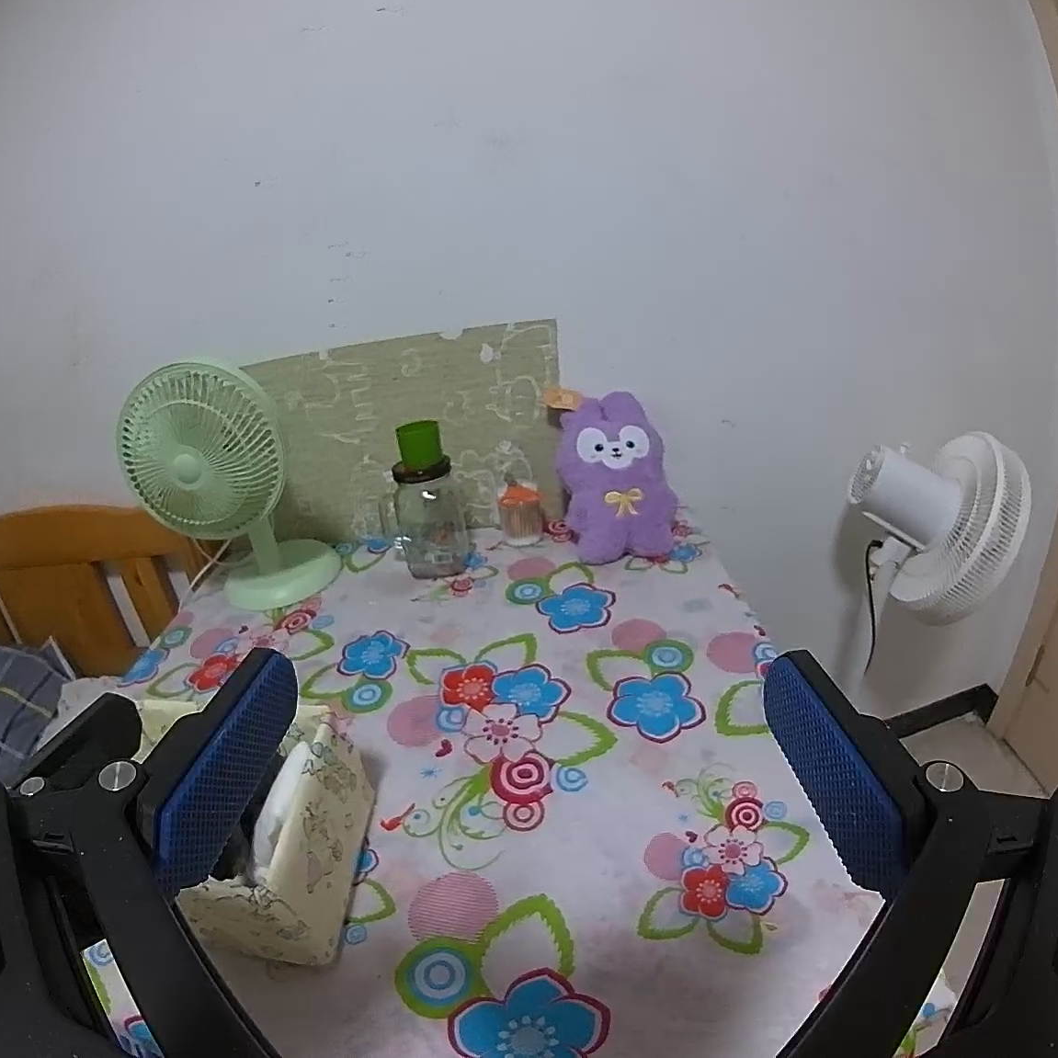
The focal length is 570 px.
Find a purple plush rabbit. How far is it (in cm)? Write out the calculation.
Position in the image: (622, 504)
Edges: (567, 486), (663, 469)
Apparent span = sqrt((663 - 567)^2 + (486 - 469)^2) = 97 px
Real span: about 12.2 cm
Depth = focal length * real span / apparent span = 570 * 12.2 / 97 = 71.7 cm
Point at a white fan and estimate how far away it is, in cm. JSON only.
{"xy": [954, 520], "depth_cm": 61.9}
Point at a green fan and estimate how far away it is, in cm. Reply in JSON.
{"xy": [199, 437], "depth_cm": 53.5}
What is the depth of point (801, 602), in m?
0.901
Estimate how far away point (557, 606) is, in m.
0.608
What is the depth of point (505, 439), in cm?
79.0
